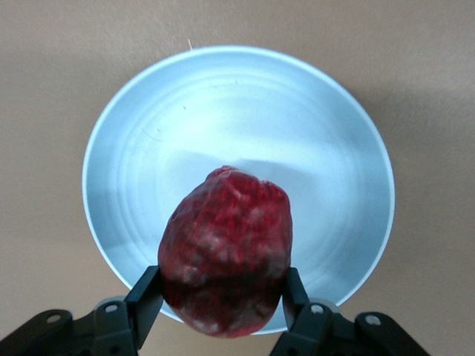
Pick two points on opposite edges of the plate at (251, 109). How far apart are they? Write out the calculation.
Real size ≈ 19.0 cm
Edges: (84, 158), (394, 184)
Size in pixels = sqrt((394 - 84)^2 + (184 - 158)^2) = 311 px
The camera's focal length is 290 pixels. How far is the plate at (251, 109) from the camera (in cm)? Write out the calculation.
Distance from the camera = focal length * real size / size in pixels = 290 * 19.0 / 311 = 17.7 cm
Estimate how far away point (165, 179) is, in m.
0.20
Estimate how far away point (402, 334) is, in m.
0.10
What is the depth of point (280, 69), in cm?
16.2
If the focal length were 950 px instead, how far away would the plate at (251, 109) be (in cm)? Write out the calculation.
Distance from the camera = focal length * real size / size in pixels = 950 * 19.0 / 311 = 58.0 cm
